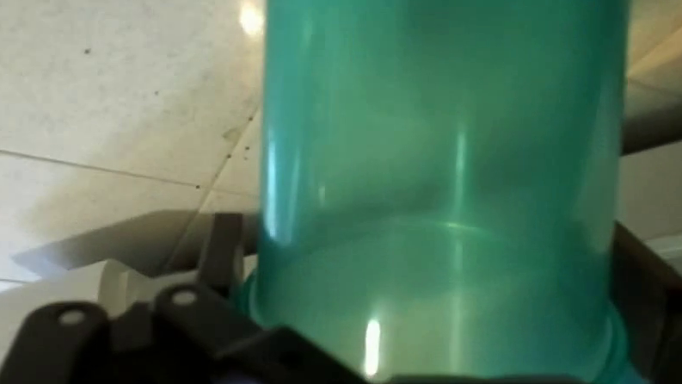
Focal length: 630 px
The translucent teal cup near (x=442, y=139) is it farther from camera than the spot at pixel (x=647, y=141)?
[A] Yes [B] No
[B] No

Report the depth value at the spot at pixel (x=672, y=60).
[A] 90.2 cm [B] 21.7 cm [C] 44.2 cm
[B] 21.7 cm

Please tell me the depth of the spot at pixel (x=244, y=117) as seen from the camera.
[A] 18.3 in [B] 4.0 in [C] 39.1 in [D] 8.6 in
[D] 8.6 in

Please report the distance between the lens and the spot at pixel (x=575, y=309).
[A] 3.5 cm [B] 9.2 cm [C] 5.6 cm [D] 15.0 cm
[D] 15.0 cm

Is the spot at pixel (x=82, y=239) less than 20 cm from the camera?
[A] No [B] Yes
[A] No

